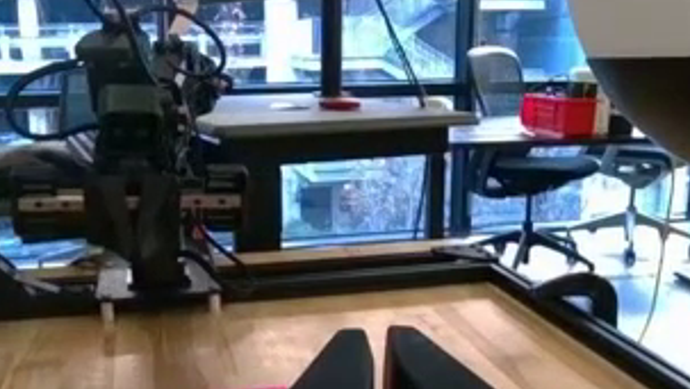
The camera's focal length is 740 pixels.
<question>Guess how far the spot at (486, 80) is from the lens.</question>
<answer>That's 3.57 m.</answer>
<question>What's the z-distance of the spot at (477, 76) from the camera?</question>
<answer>It's roughly 3.58 m from the lens.</answer>
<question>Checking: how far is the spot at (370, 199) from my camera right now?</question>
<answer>Roughly 3.51 m.</answer>
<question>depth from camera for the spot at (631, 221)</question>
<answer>Around 3.88 m.</answer>
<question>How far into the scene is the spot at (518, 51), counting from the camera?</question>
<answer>Its depth is about 4.04 m.</answer>
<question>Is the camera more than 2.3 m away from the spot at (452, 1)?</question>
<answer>Yes</answer>
